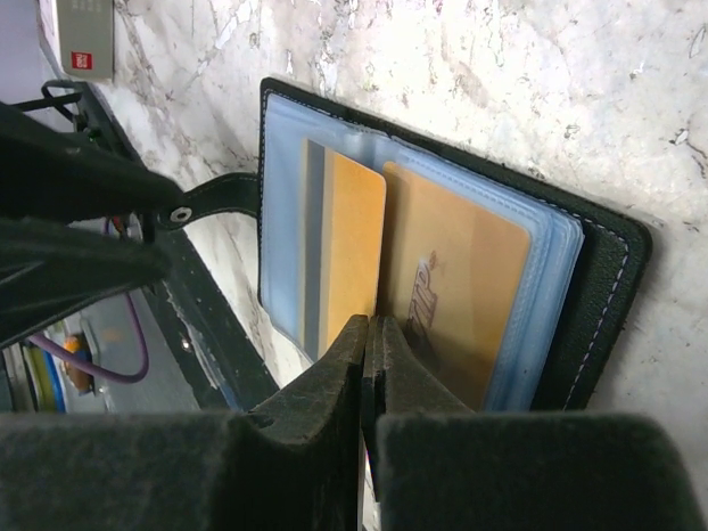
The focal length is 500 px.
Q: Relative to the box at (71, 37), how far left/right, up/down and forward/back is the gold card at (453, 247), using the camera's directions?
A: Right by 23.9 cm, down by 15.2 cm, back by 20.9 cm.
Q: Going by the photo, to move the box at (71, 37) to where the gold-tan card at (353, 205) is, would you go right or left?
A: Right.
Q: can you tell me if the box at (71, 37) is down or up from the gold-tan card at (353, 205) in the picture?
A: Up.
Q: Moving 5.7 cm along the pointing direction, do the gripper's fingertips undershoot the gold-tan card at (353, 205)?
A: No.
